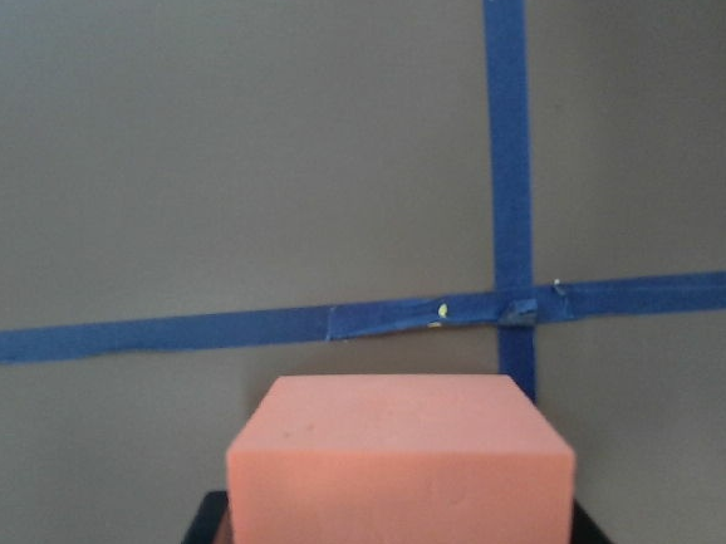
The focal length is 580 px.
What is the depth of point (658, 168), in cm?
14.9
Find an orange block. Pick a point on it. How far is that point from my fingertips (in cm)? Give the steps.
Where the fingertips would meet: pixel (382, 510), depth ≈ 16.0 cm
Orange block: pixel (379, 486), depth ≈ 10.3 cm
Forward = object depth - fingertip depth = 10.3 - 16.0 = -5.7 cm
Right of the fingertips ≈ -0.5 cm
Down from the fingertips ≈ -2.5 cm
Total distance = √(forward² + right² + down²) = √((-5.7)² + (-0.5)² + (-2.5)²) = 6.2 cm
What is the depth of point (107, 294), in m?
0.166
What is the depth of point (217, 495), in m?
0.151
